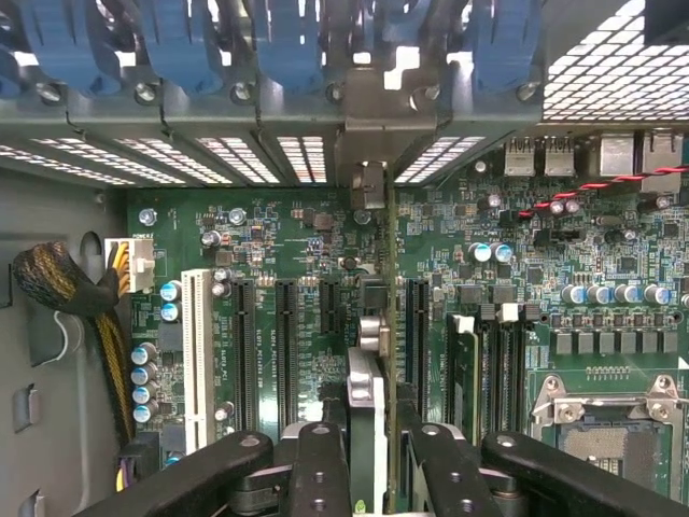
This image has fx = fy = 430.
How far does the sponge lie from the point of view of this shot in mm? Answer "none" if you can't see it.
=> none
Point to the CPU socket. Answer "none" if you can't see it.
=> (615, 430)
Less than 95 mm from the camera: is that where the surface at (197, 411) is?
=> No.
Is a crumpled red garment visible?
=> No.
